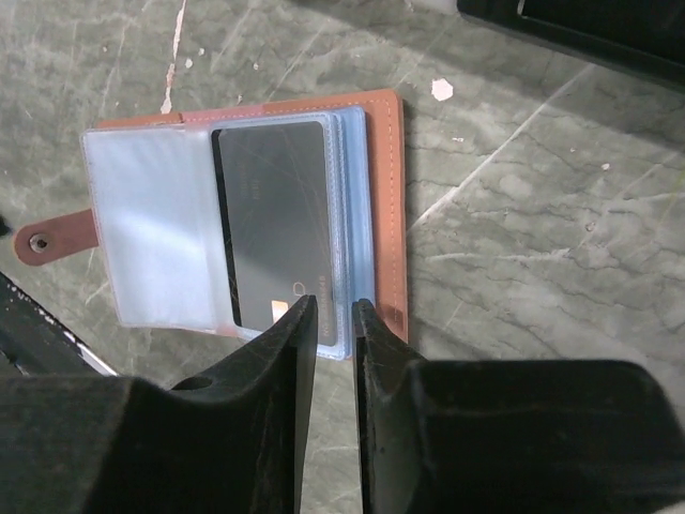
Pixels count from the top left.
Which is further off, the surface at 128,90 or the surface at 307,90?
surface at 128,90
I want to know how far the card holder seen at 385,203 is from the camera. In cm, please. Just the number.
15.1
Report the depth value at the dark credit card seen at 280,225. In cm, please. Just the number.
16.5
